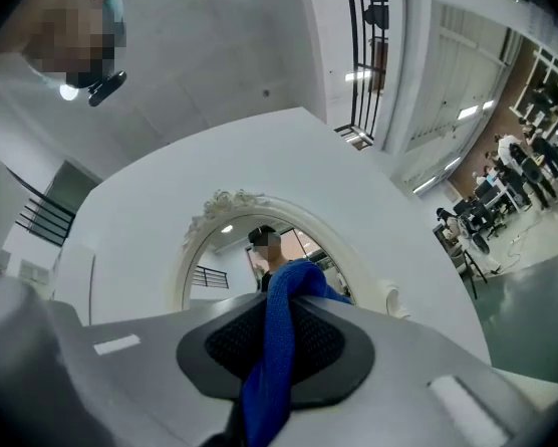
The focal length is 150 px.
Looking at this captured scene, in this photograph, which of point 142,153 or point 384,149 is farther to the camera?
point 142,153

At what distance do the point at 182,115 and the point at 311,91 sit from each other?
11.072 ft

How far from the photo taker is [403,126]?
1558 millimetres

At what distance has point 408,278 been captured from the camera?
270 mm

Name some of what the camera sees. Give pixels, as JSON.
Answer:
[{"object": "mirror", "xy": [259, 252]}, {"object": "blue cloth", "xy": [275, 359]}]

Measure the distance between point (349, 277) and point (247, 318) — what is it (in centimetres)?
27.7

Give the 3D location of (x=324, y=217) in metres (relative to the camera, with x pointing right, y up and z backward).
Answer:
(0.117, 0.015, -0.379)

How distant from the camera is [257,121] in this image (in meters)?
0.72

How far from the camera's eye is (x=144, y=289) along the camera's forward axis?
0.41 metres

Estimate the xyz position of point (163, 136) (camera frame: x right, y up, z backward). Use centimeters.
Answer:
(-316.8, 235.0, -316.6)

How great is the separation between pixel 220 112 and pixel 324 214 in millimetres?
4510

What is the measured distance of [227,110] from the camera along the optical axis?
133.06 inches

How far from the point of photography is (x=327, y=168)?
461 mm

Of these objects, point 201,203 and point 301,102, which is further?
point 301,102

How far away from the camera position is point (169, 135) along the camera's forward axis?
10.592ft

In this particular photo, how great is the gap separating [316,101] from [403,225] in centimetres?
433.1

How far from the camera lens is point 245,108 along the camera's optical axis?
3.50 meters

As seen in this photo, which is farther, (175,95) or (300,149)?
(175,95)
